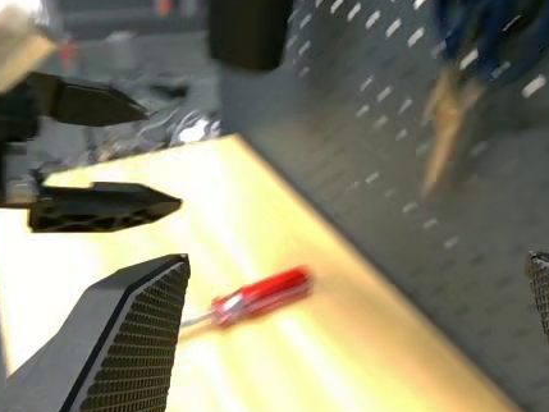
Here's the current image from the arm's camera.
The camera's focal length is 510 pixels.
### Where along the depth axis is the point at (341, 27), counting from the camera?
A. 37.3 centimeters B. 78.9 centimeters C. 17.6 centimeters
A

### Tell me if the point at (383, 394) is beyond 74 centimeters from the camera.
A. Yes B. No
B

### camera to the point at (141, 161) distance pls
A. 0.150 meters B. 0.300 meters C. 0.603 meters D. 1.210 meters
C

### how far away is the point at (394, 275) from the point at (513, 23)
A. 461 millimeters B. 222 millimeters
B

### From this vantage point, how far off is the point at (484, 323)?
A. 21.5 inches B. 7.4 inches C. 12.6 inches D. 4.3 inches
C

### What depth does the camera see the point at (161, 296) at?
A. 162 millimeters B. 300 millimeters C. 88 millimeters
C

